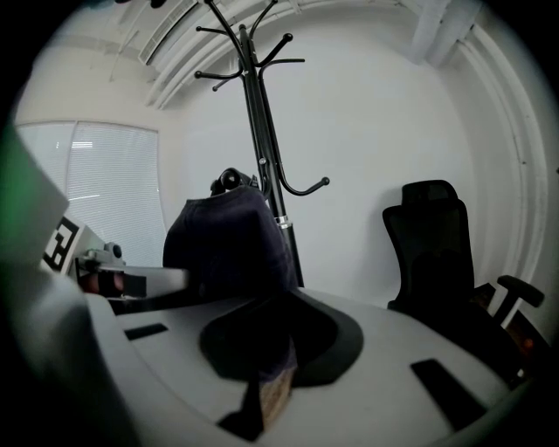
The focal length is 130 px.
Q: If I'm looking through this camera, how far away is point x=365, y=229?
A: 74.7 cm
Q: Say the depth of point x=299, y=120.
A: 76.4 cm
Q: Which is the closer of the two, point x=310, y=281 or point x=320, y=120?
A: Point x=320, y=120
